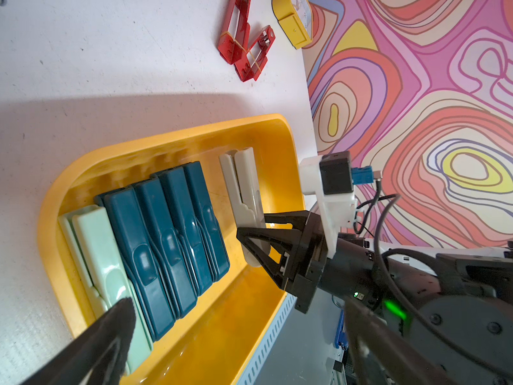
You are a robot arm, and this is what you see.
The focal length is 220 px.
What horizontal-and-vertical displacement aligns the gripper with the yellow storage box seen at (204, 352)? Left 3.7 centimetres and down 18.2 centimetres
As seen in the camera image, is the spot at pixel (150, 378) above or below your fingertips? Below
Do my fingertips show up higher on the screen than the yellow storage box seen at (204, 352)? Yes
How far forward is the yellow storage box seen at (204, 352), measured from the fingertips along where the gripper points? About 8.0 centimetres
